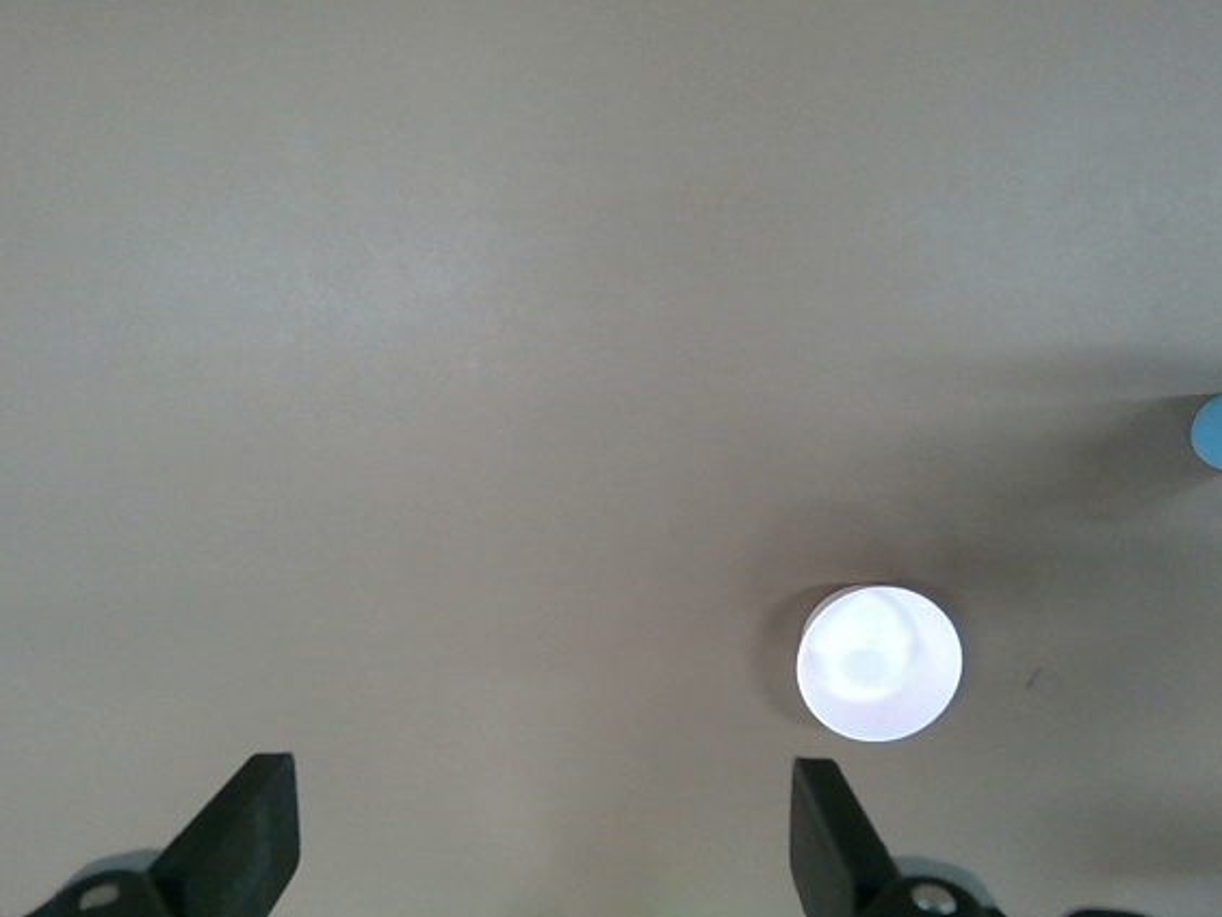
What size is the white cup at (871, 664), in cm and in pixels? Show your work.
Real size ≈ 12.2 cm
Endpoints: (796, 664), (963, 664)
Size in pixels = 963 - 796 = 167 px
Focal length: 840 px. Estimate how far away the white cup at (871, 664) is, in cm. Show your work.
Distance = focal length × real size / size in pixels = 840 × 12.2 / 167 = 61.4 cm
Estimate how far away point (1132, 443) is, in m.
0.615
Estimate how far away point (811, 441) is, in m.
0.625
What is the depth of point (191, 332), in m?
0.630
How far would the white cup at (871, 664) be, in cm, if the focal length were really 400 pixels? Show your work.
Distance = focal length × real size / size in pixels = 400 × 12.2 / 167 = 29.2 cm
